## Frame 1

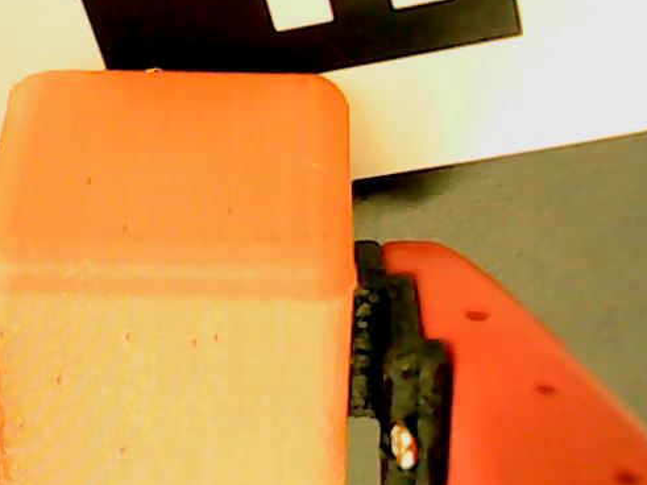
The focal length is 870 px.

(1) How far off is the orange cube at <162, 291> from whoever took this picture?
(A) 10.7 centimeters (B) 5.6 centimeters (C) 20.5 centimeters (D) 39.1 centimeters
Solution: (A) 10.7 centimeters
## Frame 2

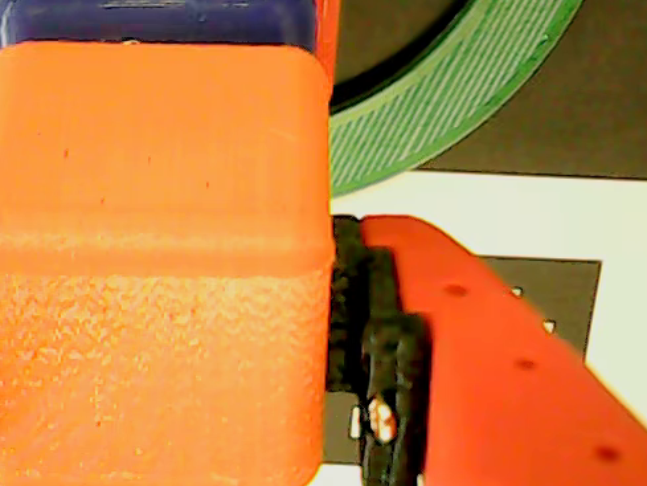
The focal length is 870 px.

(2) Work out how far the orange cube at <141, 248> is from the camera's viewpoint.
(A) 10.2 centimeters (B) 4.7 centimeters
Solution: (A) 10.2 centimeters
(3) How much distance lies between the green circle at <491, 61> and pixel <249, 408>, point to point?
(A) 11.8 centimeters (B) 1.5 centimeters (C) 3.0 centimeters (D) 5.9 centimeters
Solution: (A) 11.8 centimeters
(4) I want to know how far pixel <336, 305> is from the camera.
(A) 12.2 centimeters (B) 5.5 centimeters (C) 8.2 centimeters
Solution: (A) 12.2 centimeters
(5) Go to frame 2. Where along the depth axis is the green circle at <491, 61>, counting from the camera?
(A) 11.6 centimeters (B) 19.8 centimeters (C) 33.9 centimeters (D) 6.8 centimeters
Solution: (B) 19.8 centimeters
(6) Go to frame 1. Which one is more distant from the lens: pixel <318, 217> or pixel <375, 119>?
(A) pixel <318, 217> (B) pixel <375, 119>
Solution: (B) pixel <375, 119>
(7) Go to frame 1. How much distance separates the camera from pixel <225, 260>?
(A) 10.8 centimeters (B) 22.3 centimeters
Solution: (A) 10.8 centimeters
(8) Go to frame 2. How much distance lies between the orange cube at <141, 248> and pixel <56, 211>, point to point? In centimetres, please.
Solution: 1.1 centimeters.
